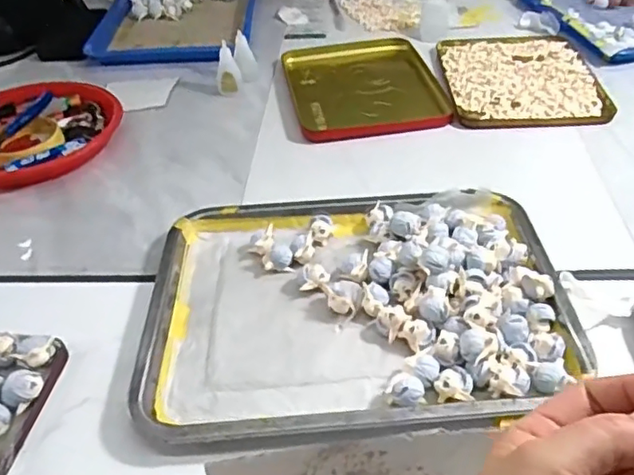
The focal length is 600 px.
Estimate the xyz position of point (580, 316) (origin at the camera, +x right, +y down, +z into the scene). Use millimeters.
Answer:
(220, 66, 489)

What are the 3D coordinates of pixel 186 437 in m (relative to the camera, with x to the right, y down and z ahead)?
(-0.090, 0.138, 0.418)

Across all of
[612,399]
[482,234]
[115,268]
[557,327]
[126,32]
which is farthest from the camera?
[126,32]

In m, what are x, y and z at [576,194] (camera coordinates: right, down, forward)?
(0.283, -0.047, 0.639)

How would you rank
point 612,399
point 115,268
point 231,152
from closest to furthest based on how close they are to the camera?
point 612,399
point 115,268
point 231,152

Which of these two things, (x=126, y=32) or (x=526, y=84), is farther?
(x=126, y=32)

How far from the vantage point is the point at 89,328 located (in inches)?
21.01

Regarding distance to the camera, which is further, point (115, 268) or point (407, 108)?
point (407, 108)

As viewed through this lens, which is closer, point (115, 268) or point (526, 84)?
point (115, 268)

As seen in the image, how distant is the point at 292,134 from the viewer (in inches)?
30.08

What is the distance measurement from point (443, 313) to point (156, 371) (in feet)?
0.750

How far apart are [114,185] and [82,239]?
94mm

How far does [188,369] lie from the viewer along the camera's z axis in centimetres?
48.3

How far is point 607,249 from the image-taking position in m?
0.574

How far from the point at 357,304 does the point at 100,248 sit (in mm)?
282

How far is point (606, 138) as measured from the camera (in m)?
0.706

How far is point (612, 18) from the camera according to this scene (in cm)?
95.4

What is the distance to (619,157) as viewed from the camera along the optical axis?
0.679 meters

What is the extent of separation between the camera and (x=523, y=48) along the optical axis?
0.913 m

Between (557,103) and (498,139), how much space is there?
0.124 m

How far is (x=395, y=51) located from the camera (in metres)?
0.939

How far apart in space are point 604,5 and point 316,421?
0.940 metres

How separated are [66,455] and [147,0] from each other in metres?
0.974
